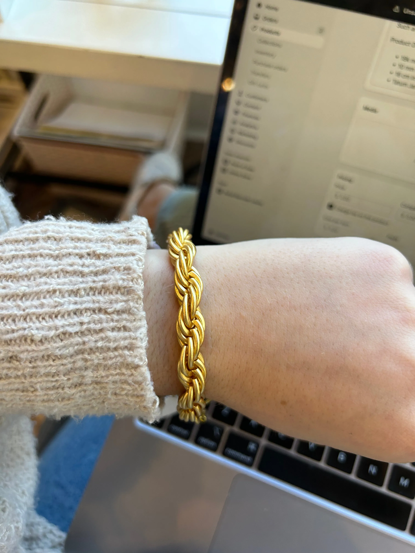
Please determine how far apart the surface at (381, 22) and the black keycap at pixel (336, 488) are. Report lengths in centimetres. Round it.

21

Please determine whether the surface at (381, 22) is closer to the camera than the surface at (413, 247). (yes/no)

yes

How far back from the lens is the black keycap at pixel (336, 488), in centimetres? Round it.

23

